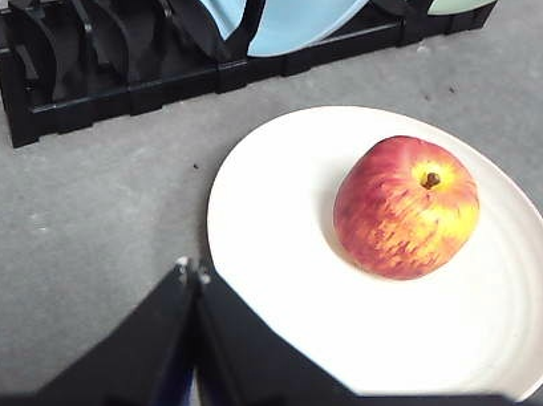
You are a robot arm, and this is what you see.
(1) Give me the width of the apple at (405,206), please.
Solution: 0.068 meters
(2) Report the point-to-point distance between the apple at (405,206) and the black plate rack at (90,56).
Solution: 0.203 meters
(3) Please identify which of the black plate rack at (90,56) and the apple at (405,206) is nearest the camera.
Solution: the apple
